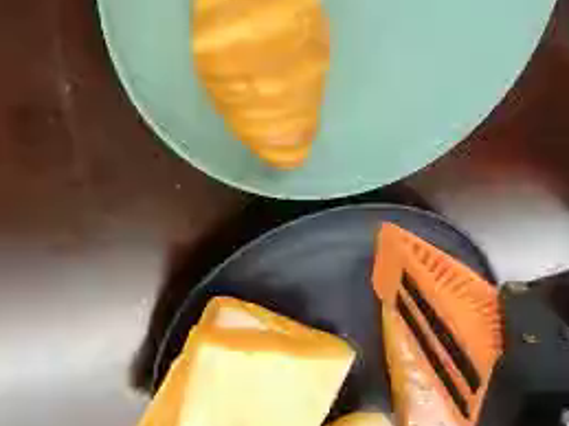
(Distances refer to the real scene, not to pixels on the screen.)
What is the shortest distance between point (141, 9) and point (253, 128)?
8.2cm

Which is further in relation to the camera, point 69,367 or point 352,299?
point 352,299

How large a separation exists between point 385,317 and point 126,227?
19.4 cm

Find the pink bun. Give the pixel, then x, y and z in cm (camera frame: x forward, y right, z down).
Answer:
(414, 391), at (37.8, 7.8, 11.2)

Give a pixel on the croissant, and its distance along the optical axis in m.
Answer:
(262, 27), 0.238 m

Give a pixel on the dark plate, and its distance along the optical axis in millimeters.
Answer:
(341,255), 368 millimeters

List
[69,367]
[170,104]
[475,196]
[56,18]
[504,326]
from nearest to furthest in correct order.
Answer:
[504,326] < [56,18] < [170,104] < [69,367] < [475,196]

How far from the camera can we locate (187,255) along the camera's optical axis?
32.6cm

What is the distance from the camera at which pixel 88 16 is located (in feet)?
0.782

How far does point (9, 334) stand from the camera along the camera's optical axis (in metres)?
0.305

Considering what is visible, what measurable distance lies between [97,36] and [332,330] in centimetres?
25.6

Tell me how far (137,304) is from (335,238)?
13.3 cm

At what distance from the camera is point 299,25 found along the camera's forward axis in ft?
0.799

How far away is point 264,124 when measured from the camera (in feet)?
0.875

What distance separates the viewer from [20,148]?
10.06 inches

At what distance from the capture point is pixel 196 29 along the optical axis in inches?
9.66

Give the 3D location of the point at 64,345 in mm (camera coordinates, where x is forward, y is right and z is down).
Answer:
(323, -138, 84)

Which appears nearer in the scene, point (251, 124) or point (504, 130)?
point (251, 124)

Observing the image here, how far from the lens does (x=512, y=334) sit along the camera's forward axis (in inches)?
5.43

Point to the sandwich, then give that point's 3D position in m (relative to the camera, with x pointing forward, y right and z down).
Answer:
(242, 407), at (0.335, -0.028, 0.115)

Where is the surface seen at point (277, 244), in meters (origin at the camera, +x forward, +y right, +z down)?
(0.340, -0.006, 0.019)
